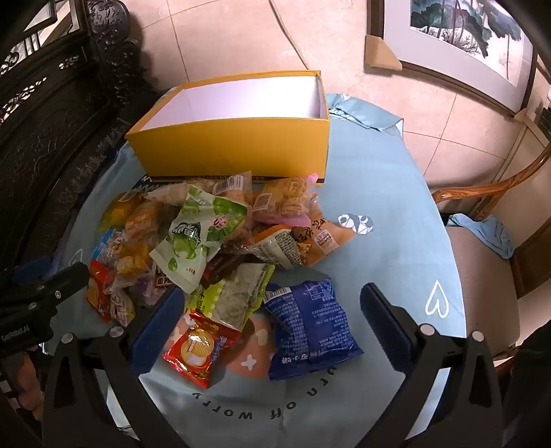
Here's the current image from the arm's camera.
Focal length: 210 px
Please report the distance between the lens and the surface at (277, 219). Give it in cm. Just the number.
24.7
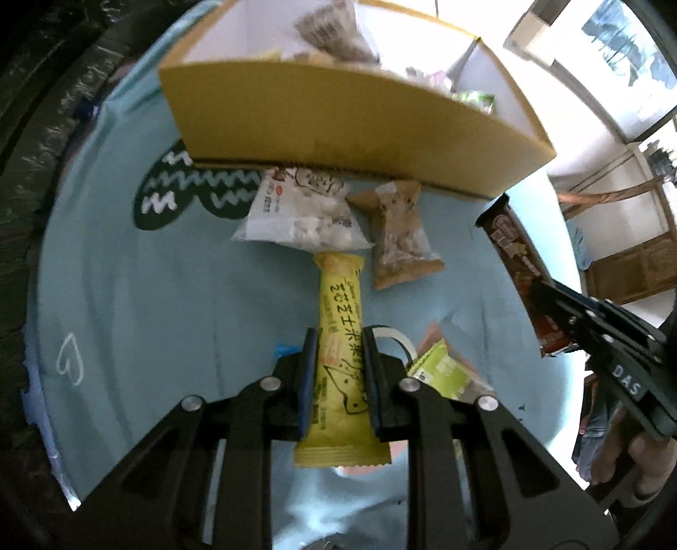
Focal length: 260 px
Please report the distance between the lens and the surface at (253, 106). Give it in cm. Just the number.
14.7
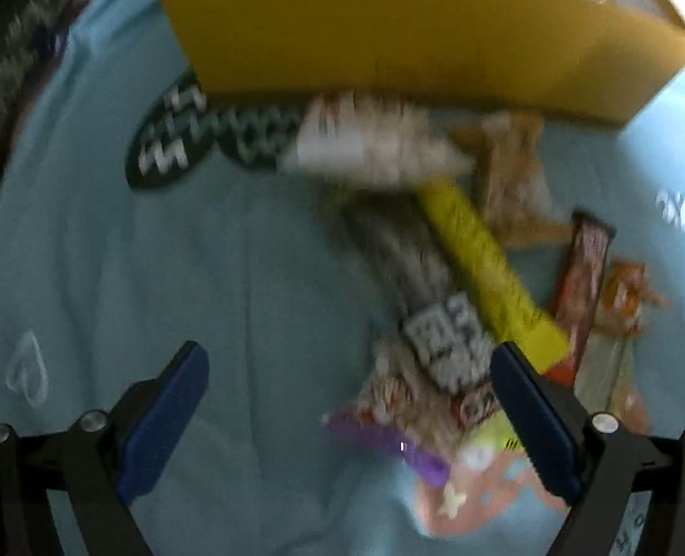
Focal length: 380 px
Please report the distance between the lens and the surface at (567, 217). Give it in cm. Just the number.
21.9
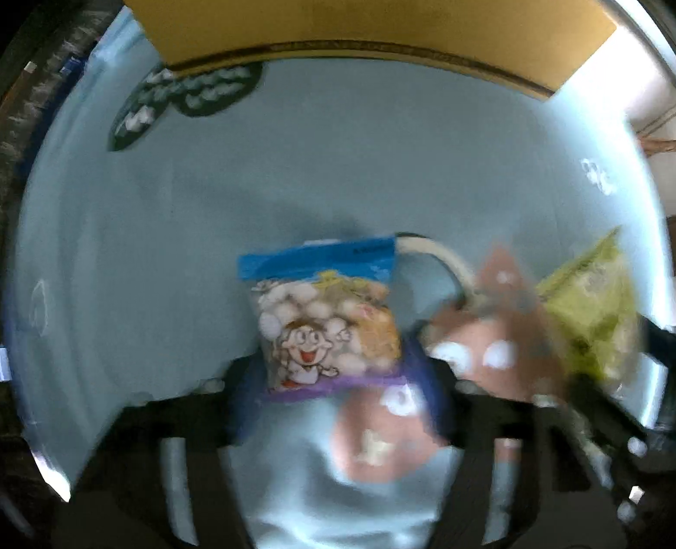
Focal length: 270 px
Please report the distance between the lens and the surface at (479, 244). Give it in cm. Just the number.
12.6
